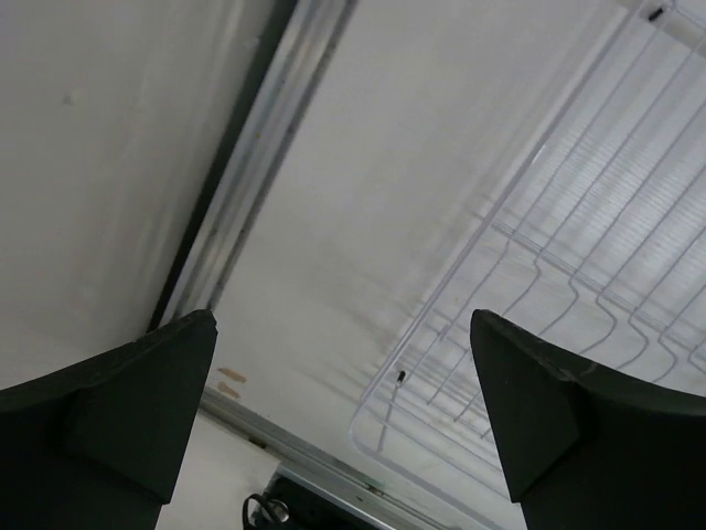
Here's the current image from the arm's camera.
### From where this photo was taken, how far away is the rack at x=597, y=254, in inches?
14.6 inches

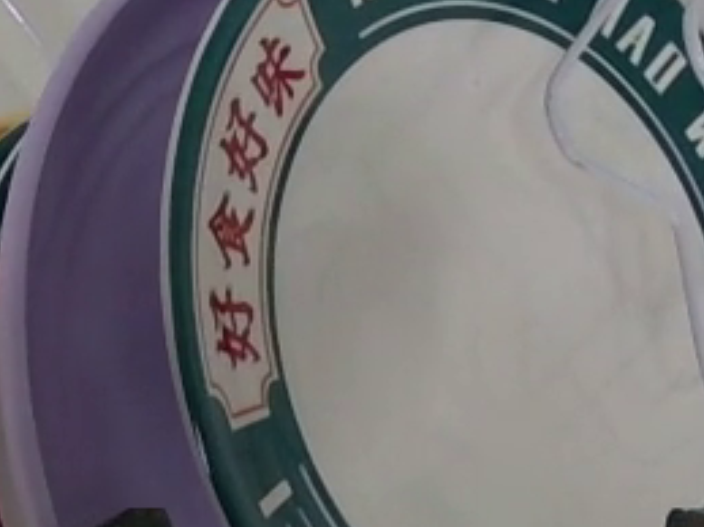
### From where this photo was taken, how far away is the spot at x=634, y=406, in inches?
9.3 inches

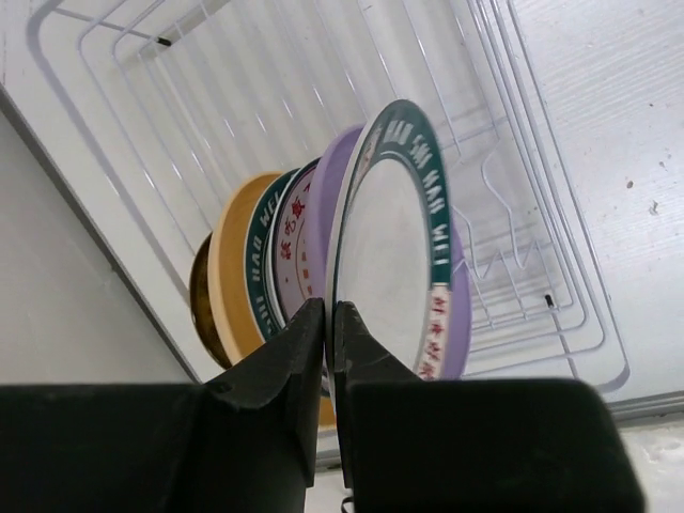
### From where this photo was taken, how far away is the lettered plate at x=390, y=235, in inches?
8.4 inches

